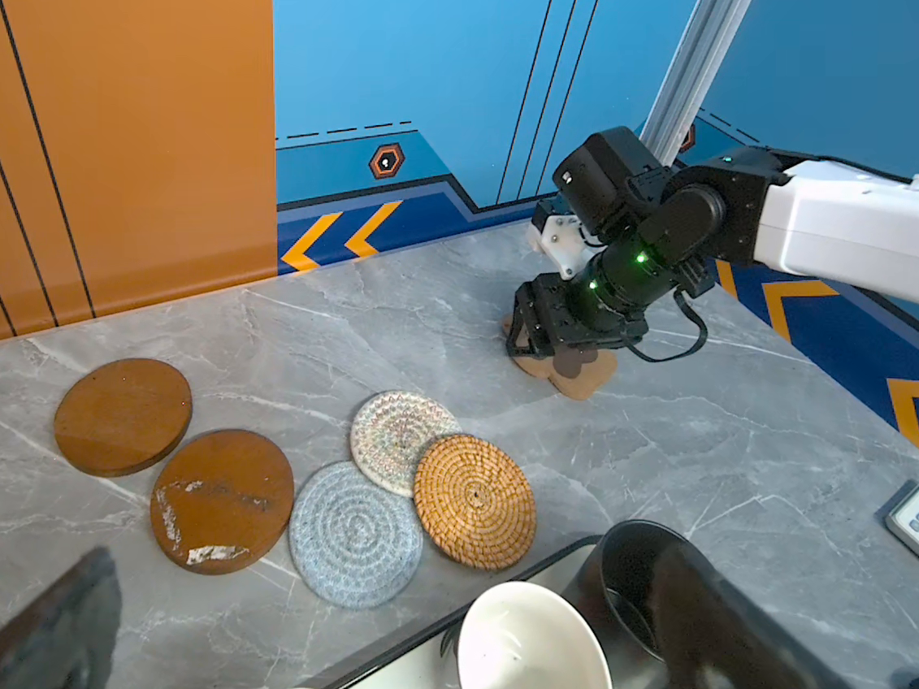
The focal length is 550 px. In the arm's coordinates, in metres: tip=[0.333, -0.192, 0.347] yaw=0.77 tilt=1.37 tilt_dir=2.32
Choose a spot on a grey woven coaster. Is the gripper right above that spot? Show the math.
Grey woven coaster: pixel (357, 539)
Spot straight below the gripper: below the picture
Error right in the picture ≈ 0.021 m
Error up in the picture ≈ 0.173 m
Picture right, in the arm's axes = (cos(yaw), sin(yaw)) = (cos(0.77), sin(0.77)) = (0.718, 0.696)
Picture up, in the arm's axes = (-sin(yaw), cos(yaw)) = (-0.696, 0.718)
Move = error right · picture right + error up · picture up = 0.021 · (0.718, 0.696) + 0.173 · (-0.696, 0.718) = (-0.105, 0.139) m
New position = tip + move = (0.333, -0.192) + (-0.105, 0.139) = (0.228, -0.053) m
Length of the move = √((-0.105)² + 0.139²) = 0.174 m
Lined up (within 0.02 m)? 0.174 ≥ 0.02, so no
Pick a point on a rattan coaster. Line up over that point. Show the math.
Rattan coaster: pixel (471, 486)
Spot straight below the gripper: below the picture
Error right in the picture ≈ 0.117 m
Error up in the picture ≈ 0.217 m
Picture right, in the arm's axes = (cos(yaw), sin(yaw)) = (cos(0.77), sin(0.77)) = (0.718, 0.696)
Picture up, in the arm's axes = (-sin(yaw), cos(yaw)) = (-0.696, 0.718)
Move = error right · picture right + error up · picture up = 0.117 · (0.718, 0.696) + 0.217 · (-0.696, 0.718) = (-0.067, 0.237) m
New position = tip + move = (0.333, -0.192) + (-0.067, 0.237) = (0.266, 0.045) m
Length of the move = √((-0.067)² + 0.237²) = 0.246 m
Lined up before the move (within 0.02 m)? 0.246 ≥ 0.02, so no
